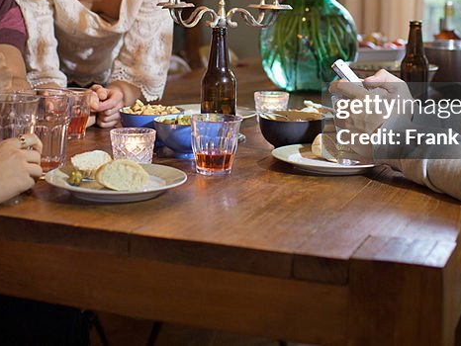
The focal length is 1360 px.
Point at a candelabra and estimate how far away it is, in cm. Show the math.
Location: (222, 12)
Opposite edges: (156, 4), (292, 7)
Span in pixels = √((292 − 156)² + (7 − 4)²) = 136 px
Actual span ≈ 25.0 cm
Depth = focal length × actual span ÷ span in pixels = 1360 × 25.0 ÷ 136 = 250.0 cm
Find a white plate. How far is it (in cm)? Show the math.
Location: (111, 196)
Opposite edges: (44, 178), (186, 180)
Span in pixels = √((186 − 44)² + (180 − 178)²) = 142 px
Actual span ≈ 21.6 cm
Depth = focal length × actual span ÷ span in pixels = 1360 × 21.6 ÷ 142 = 206.9 cm
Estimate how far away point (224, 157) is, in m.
2.21
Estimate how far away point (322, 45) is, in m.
3.11
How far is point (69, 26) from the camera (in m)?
3.12
